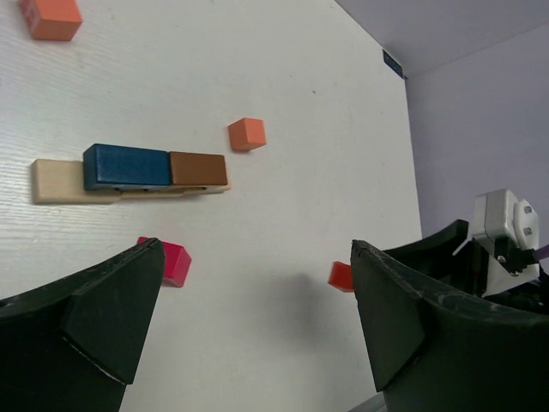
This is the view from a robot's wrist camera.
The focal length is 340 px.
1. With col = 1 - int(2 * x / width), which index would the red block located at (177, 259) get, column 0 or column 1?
Column 1.
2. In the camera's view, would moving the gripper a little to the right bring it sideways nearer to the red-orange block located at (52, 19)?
No.
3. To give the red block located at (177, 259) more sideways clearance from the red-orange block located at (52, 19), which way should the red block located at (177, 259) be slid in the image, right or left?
Right.
